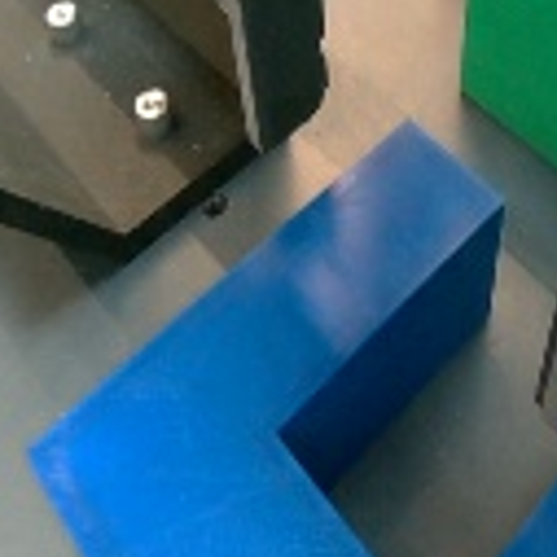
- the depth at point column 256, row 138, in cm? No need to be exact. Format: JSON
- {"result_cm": 19}
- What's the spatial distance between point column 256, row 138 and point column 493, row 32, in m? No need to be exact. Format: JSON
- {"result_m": 0.07}
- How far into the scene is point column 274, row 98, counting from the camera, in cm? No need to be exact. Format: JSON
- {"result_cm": 18}
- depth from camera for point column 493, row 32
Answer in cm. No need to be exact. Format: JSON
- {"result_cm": 19}
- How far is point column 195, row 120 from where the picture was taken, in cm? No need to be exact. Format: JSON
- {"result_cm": 21}
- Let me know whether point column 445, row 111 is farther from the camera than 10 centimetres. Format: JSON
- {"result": true}
